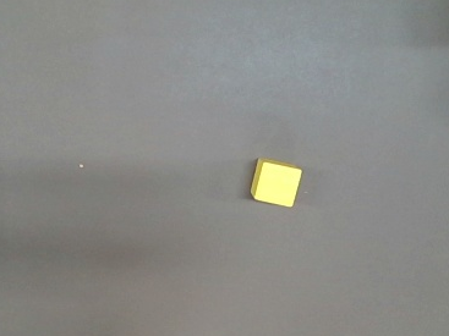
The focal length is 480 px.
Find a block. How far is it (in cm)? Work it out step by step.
Position in the image: (277, 180)
Opposite edges: (253, 177), (297, 188)
Span in pixels = sqrt((297 - 253)^2 + (188 - 177)^2) = 45 px
Actual span: about 5.6 cm
Depth = focal length * actual span / span in pixels = 480 * 5.6 / 45 = 59.7 cm
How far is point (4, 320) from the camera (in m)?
0.699
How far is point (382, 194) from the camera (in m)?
0.641
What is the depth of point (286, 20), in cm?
59.3
